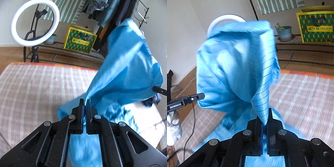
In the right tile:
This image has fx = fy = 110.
- Please compute the straight-line distance between the potted plant at (284, 32) and the spot at (217, 12).
- 1432 mm
- Using depth, how far is the spot at (321, 66) from the spot at (193, 99)?
- 951 mm
- How far away from the viewer does the yellow-green patterned bag at (320, 27) sit?
- 597 mm
- quick check: the spot at (193, 99) or the potted plant at (284, 32) closer to cam?
- the spot at (193, 99)
- Find the real distance, not the image one, between the spot at (308, 66) and the yellow-green patterned bag at (320, 27).
- 379 mm
- What's the straight distance from the spot at (282, 84) over to the spot at (187, 27)?
- 2522 mm
- Along the viewing direction, how far away is the spot at (238, 12)?
- 1427 mm
